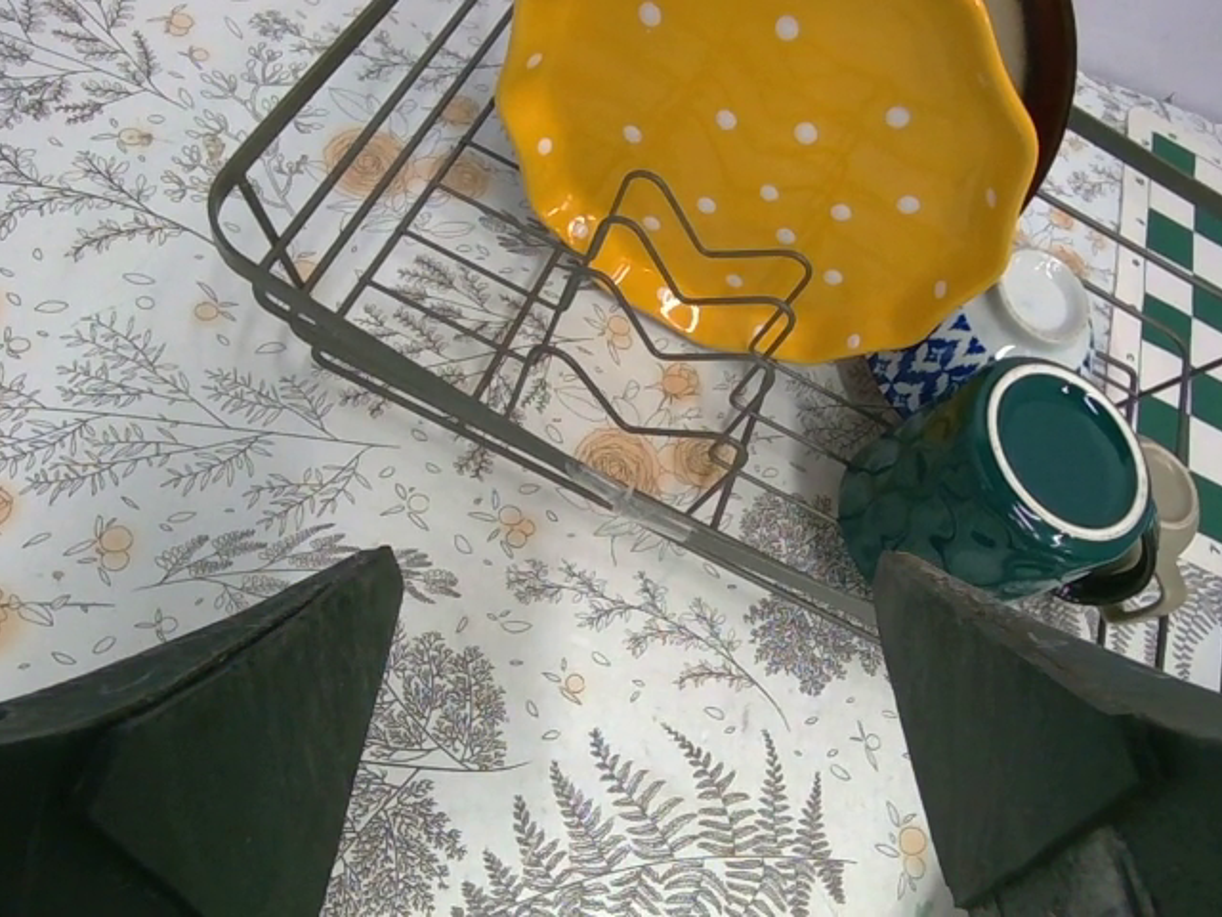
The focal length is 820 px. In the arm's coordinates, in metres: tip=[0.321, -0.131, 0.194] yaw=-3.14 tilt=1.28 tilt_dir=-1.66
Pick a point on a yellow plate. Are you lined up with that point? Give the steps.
Yellow plate: pixel (825, 123)
Going straight down, the gripper lands at: (490, 695)
Offset right in the picture ≈ 0.082 m
Offset up in the picture ≈ 0.180 m
Picture right, in the arm's axes = (cos(yaw), sin(yaw)) = (cos(-3.14), sin(-3.14)) = (-1.000, -0.002)
Picture up, in the arm's axes = (-sin(yaw), cos(yaw)) = (0.002, -1.000)
Move = offset right * picture right + offset up * picture up = 0.082 * (-1.000, -0.002) + 0.180 * (0.002, -1.000) = (-0.082, -0.180) m
Goal = tip + move = (0.321, -0.131) + (-0.082, -0.180) = (0.239, -0.311) m
Distance to move = sqrt((-0.082)^2 + (-0.180)^2) = 0.198 m
Lined up (within 0.02 m)? 0.198 >= 0.02, so no
